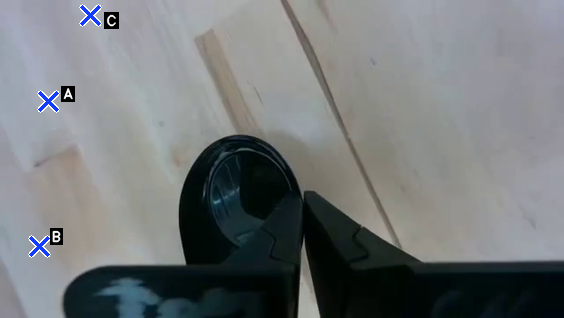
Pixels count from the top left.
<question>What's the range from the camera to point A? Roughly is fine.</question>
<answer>16 cm</answer>
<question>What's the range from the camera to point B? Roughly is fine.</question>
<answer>17 cm</answer>
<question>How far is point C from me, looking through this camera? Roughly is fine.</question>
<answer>15 cm</answer>
